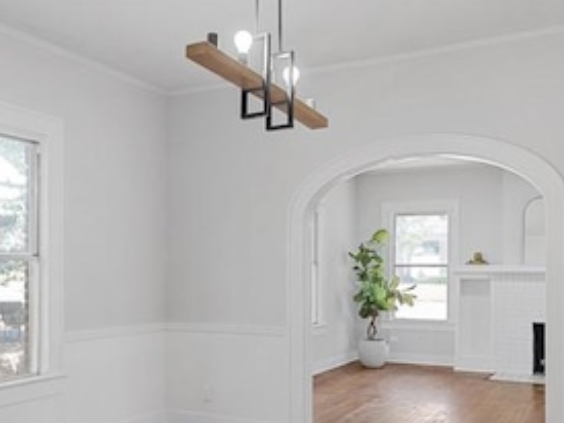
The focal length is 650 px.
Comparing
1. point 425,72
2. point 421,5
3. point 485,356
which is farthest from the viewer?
point 485,356

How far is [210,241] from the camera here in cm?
560

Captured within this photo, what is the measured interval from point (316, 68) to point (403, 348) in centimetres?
549

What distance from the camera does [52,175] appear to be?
4.68 m

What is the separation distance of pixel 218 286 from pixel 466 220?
5.01 meters

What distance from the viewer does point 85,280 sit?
4915 millimetres

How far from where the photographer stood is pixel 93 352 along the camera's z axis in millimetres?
4934

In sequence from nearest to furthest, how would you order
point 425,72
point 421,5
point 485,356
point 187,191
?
point 421,5
point 425,72
point 187,191
point 485,356

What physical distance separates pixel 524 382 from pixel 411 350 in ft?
6.37

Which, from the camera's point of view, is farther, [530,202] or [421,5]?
[530,202]

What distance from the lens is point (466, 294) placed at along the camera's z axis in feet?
29.4

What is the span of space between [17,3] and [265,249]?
251cm

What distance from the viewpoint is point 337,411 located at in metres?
6.24

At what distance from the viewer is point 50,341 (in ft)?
14.9

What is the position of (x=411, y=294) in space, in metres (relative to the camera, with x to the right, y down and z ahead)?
(1.90, 1.24, 9.49)

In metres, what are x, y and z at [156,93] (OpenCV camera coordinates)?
(-1.10, -1.01, 5.80)

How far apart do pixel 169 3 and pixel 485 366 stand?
6.72m

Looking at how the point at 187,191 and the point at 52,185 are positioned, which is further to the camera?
the point at 187,191

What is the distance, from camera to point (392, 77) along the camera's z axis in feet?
16.4

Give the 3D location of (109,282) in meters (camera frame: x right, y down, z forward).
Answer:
(-1.37, 0.58, 5.15)

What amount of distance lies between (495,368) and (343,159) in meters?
4.91

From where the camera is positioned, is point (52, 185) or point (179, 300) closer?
point (52, 185)

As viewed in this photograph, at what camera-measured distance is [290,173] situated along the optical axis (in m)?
5.32
